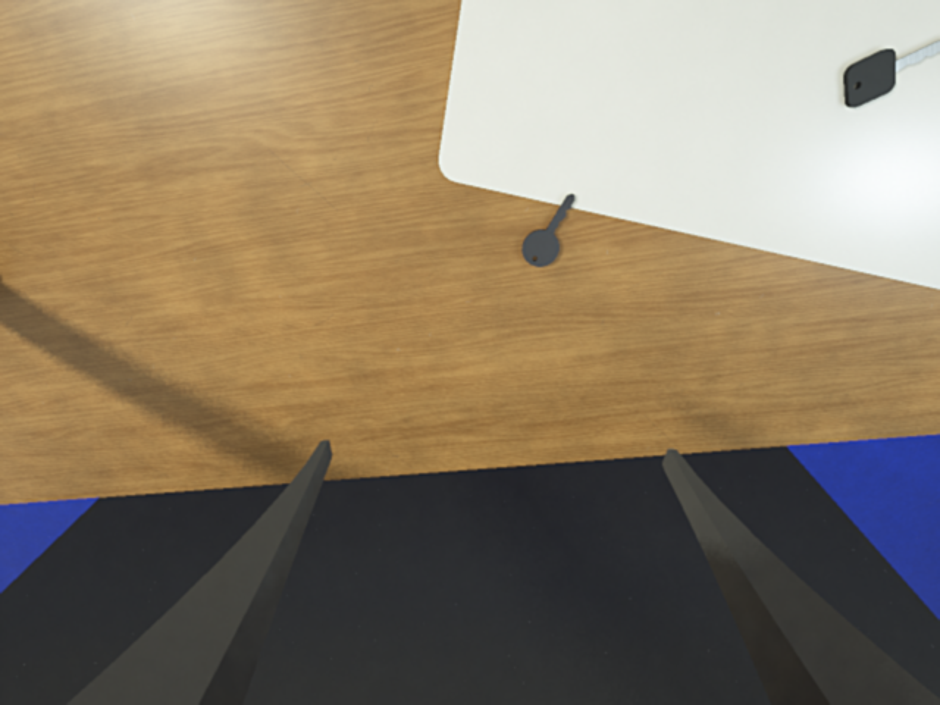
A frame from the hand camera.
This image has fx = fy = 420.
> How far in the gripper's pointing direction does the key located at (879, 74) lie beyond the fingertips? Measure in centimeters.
Approx. 19.0cm
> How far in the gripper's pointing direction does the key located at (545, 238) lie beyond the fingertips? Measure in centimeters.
Approx. 19.5cm
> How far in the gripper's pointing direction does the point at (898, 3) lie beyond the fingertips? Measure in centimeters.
Approx. 19.5cm
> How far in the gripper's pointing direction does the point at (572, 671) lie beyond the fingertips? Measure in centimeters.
Approx. 10.3cm
